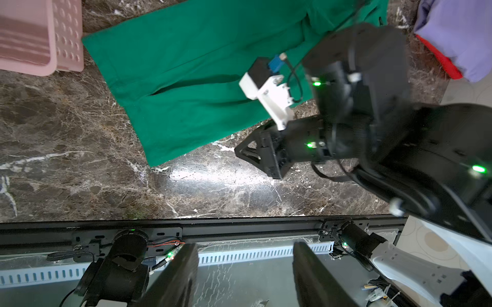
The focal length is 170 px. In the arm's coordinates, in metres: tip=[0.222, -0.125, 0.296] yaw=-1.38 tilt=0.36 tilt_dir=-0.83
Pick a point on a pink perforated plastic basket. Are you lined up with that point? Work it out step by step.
Pink perforated plastic basket: at (68, 40)
Where the gripper would land: (201, 141)
Error right in the picture: about -0.167 m
Error up in the picture: about 0.149 m
Picture right, in the arm's axes = (cos(yaw), sin(yaw)) = (cos(-1.38), sin(-1.38)) = (0.190, -0.982)
Picture up, in the arm's axes = (-sin(yaw), cos(yaw)) = (0.982, 0.190)
Move = error right * picture right + error up * picture up = -0.167 * (0.190, -0.982) + 0.149 * (0.982, 0.190) = (0.115, 0.192) m
Goal = tip + move = (0.222, -0.125) + (0.115, 0.192) = (0.337, 0.067) m
Distance to move = sqrt(0.115^2 + 0.192^2) = 0.224 m
Lined up (within 0.02 m)? 0.224 >= 0.02, so no
